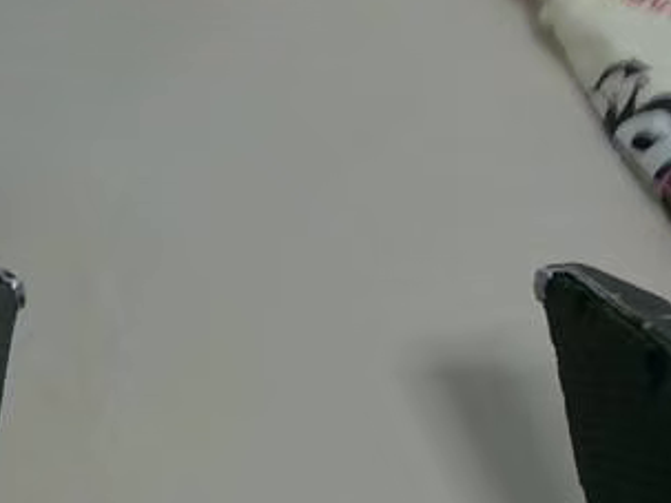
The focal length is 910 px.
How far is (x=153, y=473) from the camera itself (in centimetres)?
49.9

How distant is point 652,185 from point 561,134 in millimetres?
87

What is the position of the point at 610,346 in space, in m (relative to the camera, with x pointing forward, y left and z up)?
(0.097, -0.028, -0.010)

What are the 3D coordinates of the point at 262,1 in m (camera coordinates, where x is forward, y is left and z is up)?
(0.872, 0.071, 0.247)

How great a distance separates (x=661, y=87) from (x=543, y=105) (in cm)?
9.2

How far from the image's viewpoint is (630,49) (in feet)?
2.619

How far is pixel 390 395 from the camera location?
1.821 feet

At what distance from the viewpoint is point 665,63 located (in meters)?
0.789

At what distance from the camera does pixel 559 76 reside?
0.834 m

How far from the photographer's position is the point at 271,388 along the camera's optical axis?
0.549 meters

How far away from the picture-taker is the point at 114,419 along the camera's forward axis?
52.0 centimetres

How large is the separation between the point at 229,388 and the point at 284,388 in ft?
0.110

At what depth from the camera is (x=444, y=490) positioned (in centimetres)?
51.4

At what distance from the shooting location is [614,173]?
0.738 meters

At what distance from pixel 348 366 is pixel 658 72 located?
0.400m

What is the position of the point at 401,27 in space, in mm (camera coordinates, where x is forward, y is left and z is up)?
(866, -63, 215)

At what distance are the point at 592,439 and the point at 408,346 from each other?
484 millimetres
